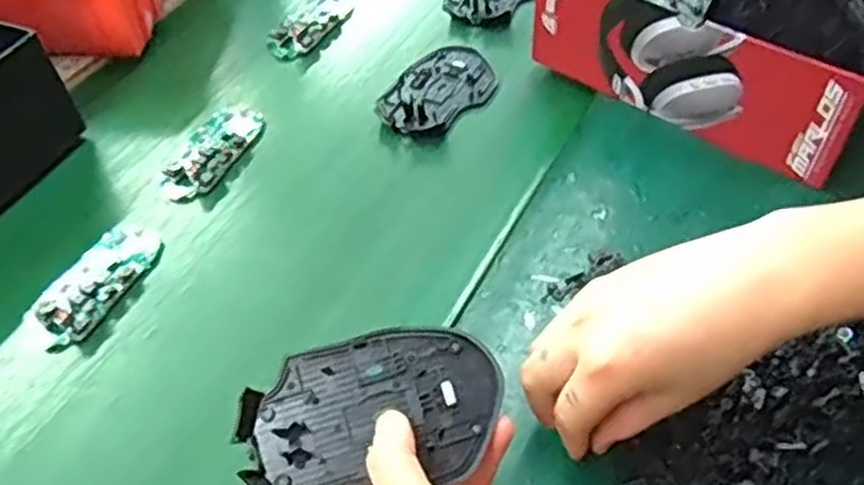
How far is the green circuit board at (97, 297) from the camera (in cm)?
48.5
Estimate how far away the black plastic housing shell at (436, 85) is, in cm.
59.7
